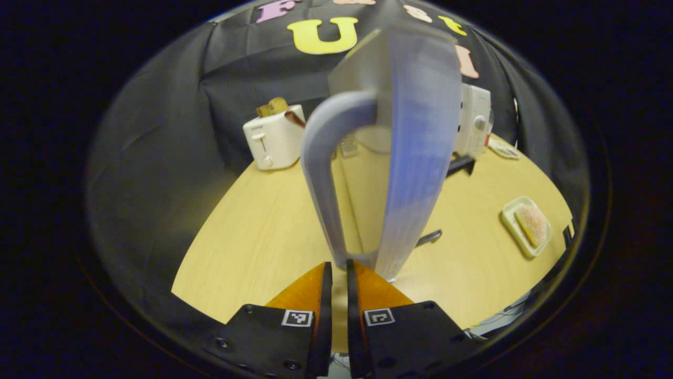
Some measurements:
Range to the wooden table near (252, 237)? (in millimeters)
Approximately 267 mm.

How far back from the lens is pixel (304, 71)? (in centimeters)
Approximately 57.8 cm.

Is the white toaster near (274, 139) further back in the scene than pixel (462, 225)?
Yep.

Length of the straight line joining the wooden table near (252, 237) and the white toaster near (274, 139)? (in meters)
Approximately 0.286 m.

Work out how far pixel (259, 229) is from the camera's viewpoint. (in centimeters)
Approximately 28.4 cm.

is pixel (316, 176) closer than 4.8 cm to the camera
Nope.

